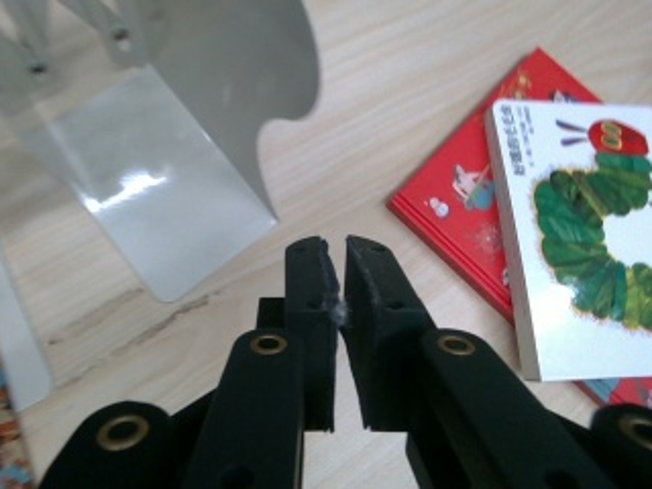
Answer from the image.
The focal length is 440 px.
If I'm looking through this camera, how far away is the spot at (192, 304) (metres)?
0.251 metres

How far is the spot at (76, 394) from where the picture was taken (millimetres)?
227 millimetres

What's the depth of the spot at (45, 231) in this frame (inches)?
9.6 inches

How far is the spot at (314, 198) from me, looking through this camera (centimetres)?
28.1 centimetres

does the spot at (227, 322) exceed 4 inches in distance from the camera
Yes

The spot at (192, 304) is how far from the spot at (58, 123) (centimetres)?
14.0 centimetres

